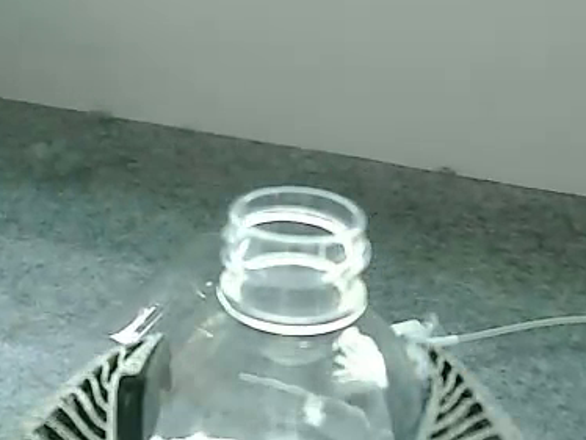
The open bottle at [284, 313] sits 102 millimeters from the camera.
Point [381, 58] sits 453 millimeters from the camera.
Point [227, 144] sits 491 millimeters from the camera.
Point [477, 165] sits 475 millimeters from the camera.
